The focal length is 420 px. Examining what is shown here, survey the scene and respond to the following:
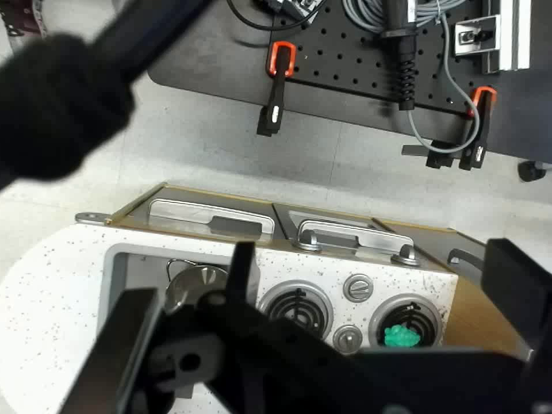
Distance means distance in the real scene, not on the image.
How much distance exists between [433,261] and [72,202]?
1014 mm

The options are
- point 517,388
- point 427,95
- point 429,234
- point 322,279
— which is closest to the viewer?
point 517,388

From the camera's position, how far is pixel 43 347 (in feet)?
2.289

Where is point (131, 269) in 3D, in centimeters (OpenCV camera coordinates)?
(-24.7, 10.8, 74.1)

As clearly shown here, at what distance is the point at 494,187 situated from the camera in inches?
52.34

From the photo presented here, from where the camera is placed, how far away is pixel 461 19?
0.536 m

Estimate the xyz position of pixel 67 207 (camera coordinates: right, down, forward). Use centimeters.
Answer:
(-60.6, 0.2, 126.8)

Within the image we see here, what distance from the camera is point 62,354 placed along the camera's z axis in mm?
702

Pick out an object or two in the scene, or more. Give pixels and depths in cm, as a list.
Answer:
- pot [192,284]: 71.4 cm

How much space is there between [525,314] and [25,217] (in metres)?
1.390

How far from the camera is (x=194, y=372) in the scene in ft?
0.378

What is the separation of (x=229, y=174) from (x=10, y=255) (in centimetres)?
67.8

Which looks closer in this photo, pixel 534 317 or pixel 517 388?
pixel 517 388

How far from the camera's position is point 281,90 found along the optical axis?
1.721ft

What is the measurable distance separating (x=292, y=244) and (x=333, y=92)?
0.325 meters

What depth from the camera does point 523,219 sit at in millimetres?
1354

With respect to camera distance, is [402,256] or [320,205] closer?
[402,256]

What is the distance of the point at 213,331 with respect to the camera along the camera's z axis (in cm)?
10.7
